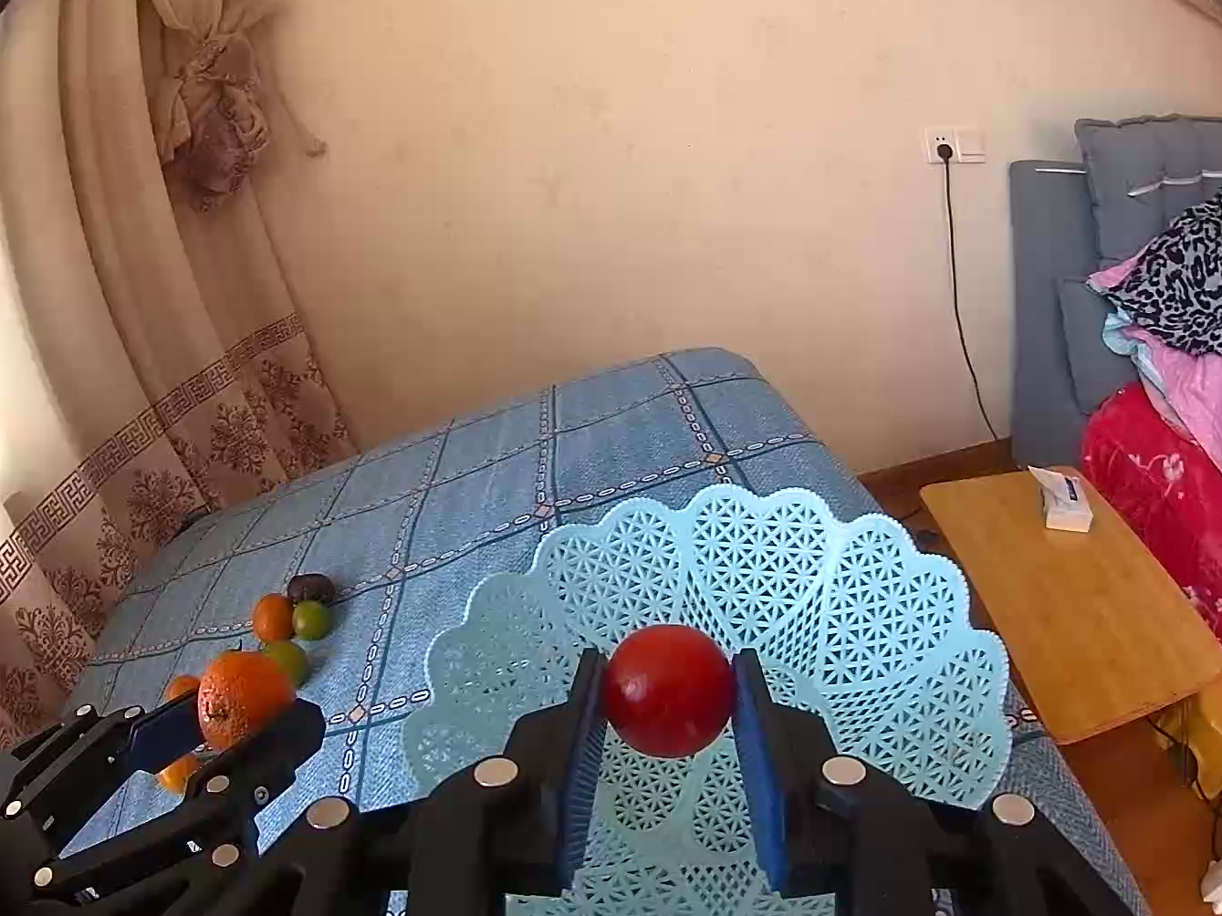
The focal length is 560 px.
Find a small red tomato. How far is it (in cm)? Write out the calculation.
Pixel: (668, 692)
Opposite edges: (631, 745), (705, 635)
Size in pixels = √((705 − 631)² + (745 − 635)²) = 133 px
Physical size ≈ 2.8 cm
Depth = focal length × physical size ÷ size in pixels = 560 × 2.8 ÷ 133 = 11.8 cm
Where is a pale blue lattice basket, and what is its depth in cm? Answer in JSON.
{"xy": [855, 622], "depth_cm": 23.5}
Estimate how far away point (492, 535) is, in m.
0.387
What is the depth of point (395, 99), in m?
0.804
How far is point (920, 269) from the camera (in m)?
1.139
